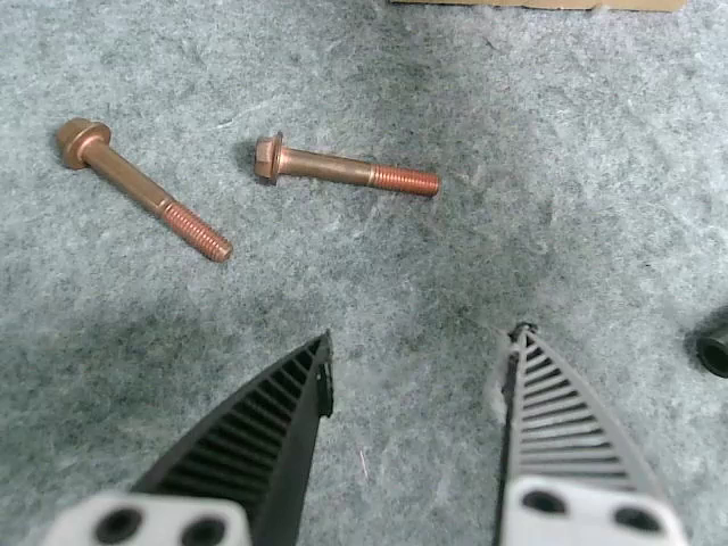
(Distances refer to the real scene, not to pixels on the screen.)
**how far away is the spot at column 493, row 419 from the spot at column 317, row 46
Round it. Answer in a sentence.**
That's roughly 18 centimetres.

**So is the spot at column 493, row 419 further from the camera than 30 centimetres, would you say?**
no

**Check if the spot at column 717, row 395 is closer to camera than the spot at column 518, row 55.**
yes

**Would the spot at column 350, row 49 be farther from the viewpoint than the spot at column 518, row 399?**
yes

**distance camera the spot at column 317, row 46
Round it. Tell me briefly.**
Somewhere near 23 centimetres.

